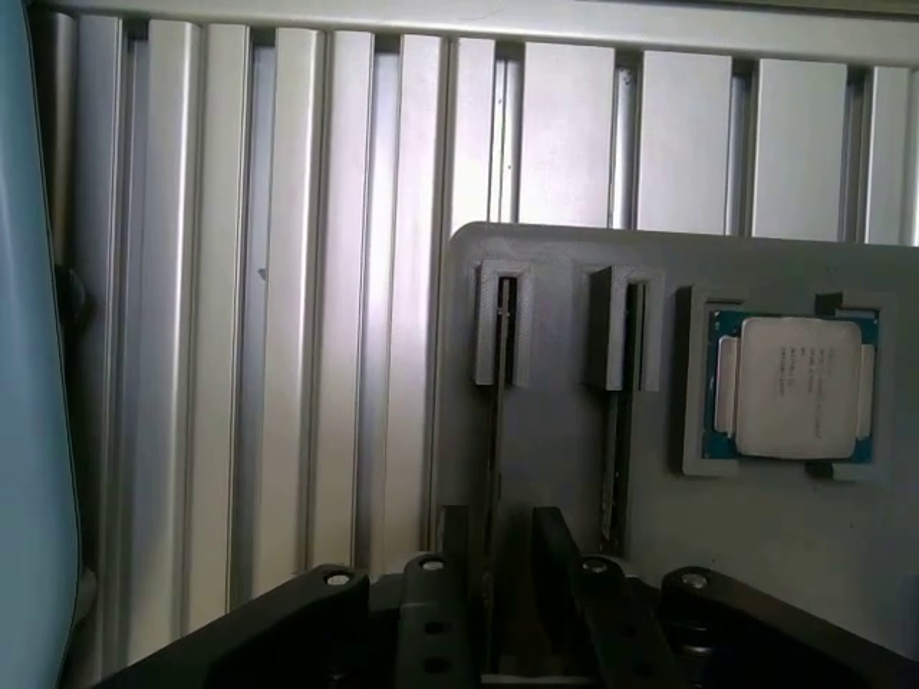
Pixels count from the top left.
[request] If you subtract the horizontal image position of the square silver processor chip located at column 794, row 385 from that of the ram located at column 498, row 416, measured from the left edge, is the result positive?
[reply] no
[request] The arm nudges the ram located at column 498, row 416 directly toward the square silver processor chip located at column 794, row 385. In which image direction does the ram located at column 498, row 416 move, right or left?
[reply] right
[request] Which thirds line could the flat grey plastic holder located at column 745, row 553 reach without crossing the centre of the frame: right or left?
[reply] right
